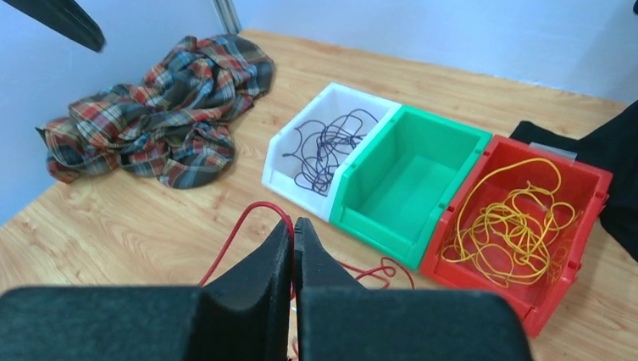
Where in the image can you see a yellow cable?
[514,224]

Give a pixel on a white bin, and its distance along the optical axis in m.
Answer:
(281,151), 0.500 m

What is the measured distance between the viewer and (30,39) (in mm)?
577

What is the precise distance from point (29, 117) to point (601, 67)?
35.64 inches

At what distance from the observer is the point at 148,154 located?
593 millimetres

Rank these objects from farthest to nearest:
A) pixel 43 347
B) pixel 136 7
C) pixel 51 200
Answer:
pixel 136 7 > pixel 51 200 > pixel 43 347

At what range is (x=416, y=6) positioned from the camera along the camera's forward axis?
1.987 feet

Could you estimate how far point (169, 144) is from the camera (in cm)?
59.2

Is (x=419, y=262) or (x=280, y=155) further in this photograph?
(x=280, y=155)

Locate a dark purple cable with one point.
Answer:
(324,147)

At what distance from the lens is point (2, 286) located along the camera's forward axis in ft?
1.697

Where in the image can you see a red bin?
(582, 198)

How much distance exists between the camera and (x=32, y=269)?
0.525m

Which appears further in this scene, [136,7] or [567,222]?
[136,7]

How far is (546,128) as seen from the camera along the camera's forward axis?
0.525 m

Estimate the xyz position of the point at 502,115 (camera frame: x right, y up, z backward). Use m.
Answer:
(0.278, 0.098, -0.554)

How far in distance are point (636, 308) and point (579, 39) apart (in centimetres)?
35.5

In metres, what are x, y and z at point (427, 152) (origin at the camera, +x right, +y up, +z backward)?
(0.151, 0.040, -0.509)

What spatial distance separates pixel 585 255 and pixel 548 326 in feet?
0.321

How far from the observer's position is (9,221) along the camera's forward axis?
602mm

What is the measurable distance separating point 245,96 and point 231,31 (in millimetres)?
320

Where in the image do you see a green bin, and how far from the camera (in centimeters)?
(404,172), 51.6 centimeters
